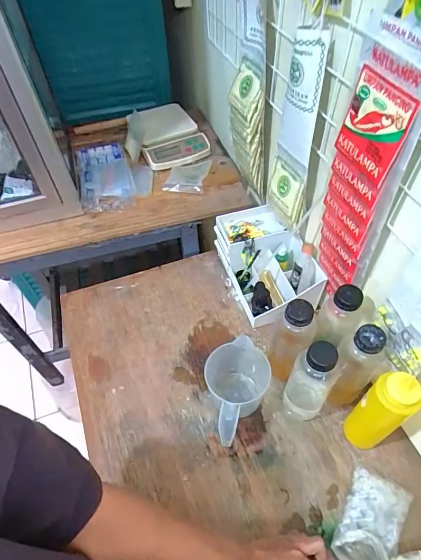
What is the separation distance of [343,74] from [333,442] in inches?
21.38

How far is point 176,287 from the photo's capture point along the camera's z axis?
80.9cm

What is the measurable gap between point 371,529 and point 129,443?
38.3 cm

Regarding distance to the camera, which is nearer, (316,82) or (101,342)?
(316,82)

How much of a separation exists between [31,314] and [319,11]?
55.50 inches

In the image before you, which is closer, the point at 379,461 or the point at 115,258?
the point at 379,461

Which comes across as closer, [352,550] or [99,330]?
[352,550]

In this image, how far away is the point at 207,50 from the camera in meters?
0.794

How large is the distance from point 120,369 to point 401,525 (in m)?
0.507

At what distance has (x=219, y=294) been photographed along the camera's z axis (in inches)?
30.45

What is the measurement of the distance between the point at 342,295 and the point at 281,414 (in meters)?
0.237

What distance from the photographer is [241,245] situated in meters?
0.732

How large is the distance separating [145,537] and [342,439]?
355 millimetres

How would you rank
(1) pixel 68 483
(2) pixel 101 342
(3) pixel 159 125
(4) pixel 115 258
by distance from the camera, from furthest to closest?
(4) pixel 115 258, (3) pixel 159 125, (2) pixel 101 342, (1) pixel 68 483

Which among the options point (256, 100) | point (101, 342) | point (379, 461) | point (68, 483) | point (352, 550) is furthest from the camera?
point (101, 342)

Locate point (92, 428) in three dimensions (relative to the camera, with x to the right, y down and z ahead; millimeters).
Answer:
(-200, 253, 619)

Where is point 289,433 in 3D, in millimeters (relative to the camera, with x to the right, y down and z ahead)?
(133, 258, 598)

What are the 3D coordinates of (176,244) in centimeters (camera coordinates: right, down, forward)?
(-12.8, -13.2, 142.7)

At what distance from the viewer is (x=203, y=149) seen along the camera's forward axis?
0.901 metres

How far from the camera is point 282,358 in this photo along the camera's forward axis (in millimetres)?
610

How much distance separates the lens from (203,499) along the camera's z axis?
1.787 feet

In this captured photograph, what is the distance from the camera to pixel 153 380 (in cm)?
66.7

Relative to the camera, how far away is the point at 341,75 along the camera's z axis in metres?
0.489
